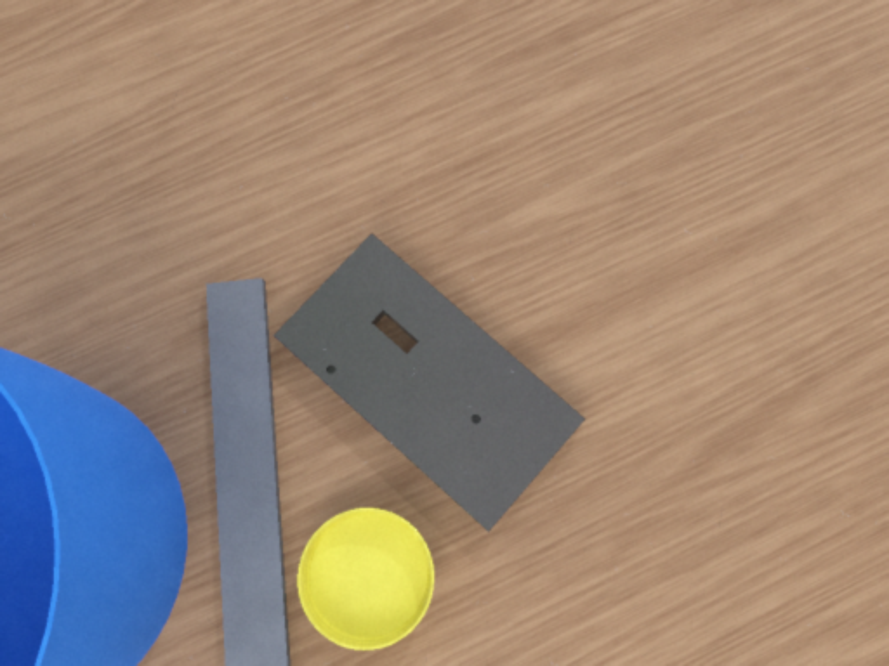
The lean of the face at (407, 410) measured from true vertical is 90°.
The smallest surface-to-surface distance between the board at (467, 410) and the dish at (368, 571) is 0.026 metres.
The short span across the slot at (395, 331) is 0.010 metres.
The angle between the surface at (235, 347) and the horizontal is 0°.
